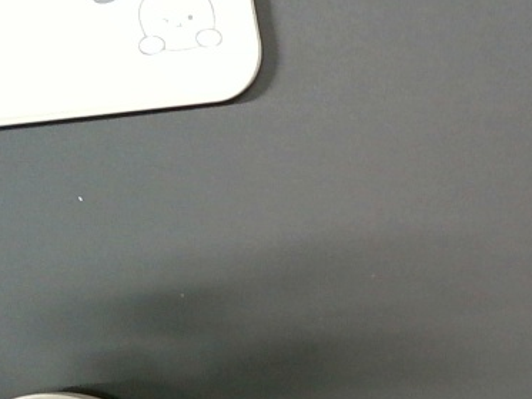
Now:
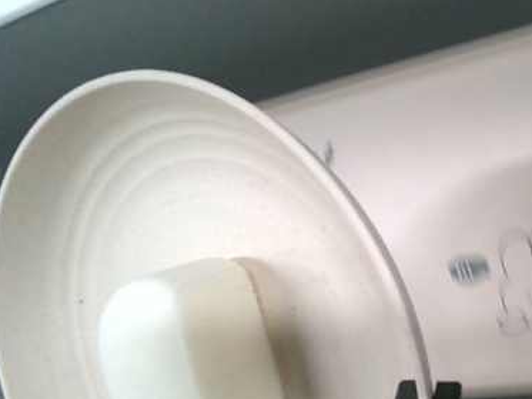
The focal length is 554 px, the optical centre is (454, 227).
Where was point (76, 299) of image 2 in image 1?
out of view
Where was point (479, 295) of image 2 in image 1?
[117, 12]
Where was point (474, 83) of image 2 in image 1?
out of view
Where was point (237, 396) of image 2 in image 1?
out of view
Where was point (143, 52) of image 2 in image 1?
out of view
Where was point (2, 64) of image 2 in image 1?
out of view
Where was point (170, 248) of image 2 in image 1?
out of view
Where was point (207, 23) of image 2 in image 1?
out of view
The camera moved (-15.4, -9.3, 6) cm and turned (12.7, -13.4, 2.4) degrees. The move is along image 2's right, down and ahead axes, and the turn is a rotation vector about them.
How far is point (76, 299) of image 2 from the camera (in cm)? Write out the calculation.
Match in image 1: out of view, so can't triangulate
Estimated depth ≈ 20.6 cm
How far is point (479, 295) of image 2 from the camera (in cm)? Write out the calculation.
Match in image 1: (117, 12)
Lens distortion: small
Corrected for the turn = (117, 12) rotated by (-12.7, 13.4, -2.4) degrees = (282, 168)
Shift in x = 282 − 479 = -197 px
Pixels from centre = 282 − 454 = -172 px
Depth = (focal length × move right − pixels from centre × move ahead) / shift = (554 × (-15.4) − (-172) × 6) / (-197) = (-8531.6 − (-1032)) / (-197) = -7499.6 / (-197) = 38.1 cm
